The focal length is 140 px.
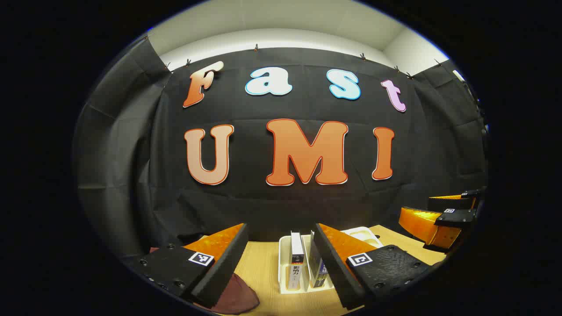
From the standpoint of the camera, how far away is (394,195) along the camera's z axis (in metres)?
0.617

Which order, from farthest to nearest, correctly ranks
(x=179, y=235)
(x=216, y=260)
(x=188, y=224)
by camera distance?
(x=188, y=224) > (x=179, y=235) > (x=216, y=260)

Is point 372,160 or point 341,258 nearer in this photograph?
point 341,258

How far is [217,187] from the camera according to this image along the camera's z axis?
23.82 inches

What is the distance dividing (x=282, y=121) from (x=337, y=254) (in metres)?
0.583

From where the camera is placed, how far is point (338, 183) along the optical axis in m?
0.596

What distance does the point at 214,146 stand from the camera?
23.79 inches

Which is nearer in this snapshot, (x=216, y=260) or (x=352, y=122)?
(x=216, y=260)

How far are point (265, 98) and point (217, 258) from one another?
2.219 ft

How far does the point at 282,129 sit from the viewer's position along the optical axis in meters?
0.587

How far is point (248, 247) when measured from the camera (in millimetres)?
585

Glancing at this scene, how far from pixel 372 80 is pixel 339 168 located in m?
0.720

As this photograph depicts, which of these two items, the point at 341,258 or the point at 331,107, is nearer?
the point at 341,258

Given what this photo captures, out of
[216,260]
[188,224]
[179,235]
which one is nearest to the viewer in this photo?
[216,260]

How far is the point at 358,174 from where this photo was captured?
0.602 meters

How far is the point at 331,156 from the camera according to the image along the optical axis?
0.590 meters

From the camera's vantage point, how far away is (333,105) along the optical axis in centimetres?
60.1

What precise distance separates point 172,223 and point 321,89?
1144 mm

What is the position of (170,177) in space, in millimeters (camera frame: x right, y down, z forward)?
(-628, 112, 622)

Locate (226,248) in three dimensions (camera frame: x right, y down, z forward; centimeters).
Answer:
(-4.2, 7.9, 8.5)

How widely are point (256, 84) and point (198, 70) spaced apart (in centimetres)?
47.6

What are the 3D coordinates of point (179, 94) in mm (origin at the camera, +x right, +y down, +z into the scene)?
(-633, -475, 623)

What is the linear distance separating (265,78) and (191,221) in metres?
0.997
